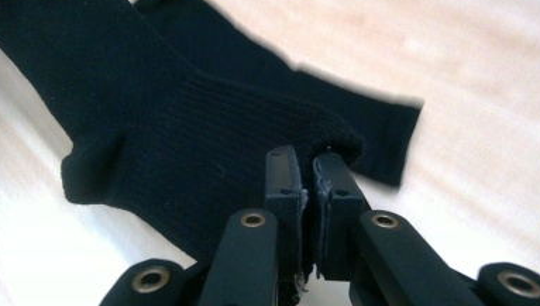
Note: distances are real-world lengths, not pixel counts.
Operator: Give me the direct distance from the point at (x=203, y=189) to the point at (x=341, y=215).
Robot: 7.1 cm
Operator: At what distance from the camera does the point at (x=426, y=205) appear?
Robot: 18.2 cm
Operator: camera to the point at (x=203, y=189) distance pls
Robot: 12.8 cm
